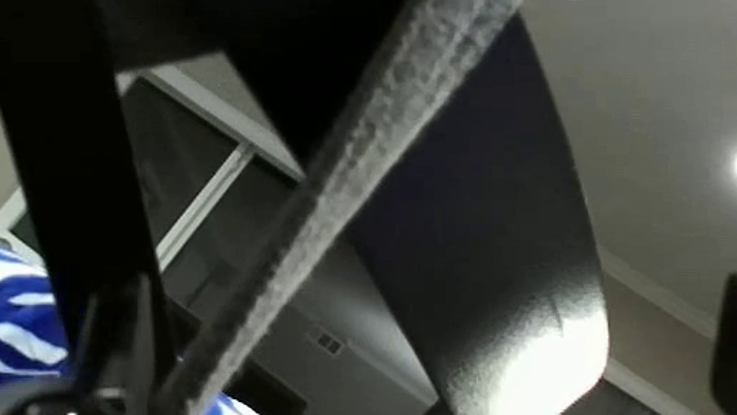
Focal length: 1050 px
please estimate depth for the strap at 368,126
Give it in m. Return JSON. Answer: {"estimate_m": 0.167}
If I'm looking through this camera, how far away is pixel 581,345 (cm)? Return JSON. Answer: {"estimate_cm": 28.7}
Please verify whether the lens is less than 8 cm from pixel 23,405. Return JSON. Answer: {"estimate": false}
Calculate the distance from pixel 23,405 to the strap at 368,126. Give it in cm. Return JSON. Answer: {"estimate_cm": 7.5}
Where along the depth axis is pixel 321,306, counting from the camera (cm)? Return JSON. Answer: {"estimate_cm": 483.3}
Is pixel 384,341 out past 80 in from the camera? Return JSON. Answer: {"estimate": true}
